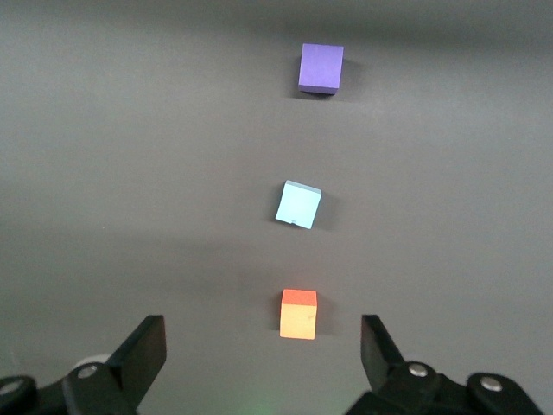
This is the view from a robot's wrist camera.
Width-wise, the orange block at (298, 307) comes in at 59 millimetres.
The blue block at (300, 199) has a width of 59 millimetres.
Tip to tip, the orange block at (298, 307) measures about 84 millimetres.
The direct distance between the purple block at (321, 60) and the blue block at (300, 199) works out to 214 millimetres.
